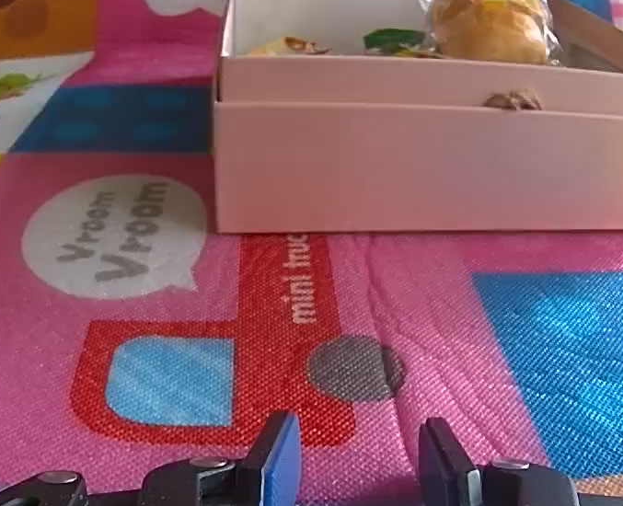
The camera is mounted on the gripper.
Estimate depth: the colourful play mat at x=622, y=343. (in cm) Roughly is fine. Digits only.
21
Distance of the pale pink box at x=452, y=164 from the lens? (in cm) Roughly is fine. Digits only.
24
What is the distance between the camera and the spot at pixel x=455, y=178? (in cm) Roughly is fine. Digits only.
24
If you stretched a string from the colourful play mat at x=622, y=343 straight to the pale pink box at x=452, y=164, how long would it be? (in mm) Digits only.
87
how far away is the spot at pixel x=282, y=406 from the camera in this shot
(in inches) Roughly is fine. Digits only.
7
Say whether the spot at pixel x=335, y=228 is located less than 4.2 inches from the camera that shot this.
No.
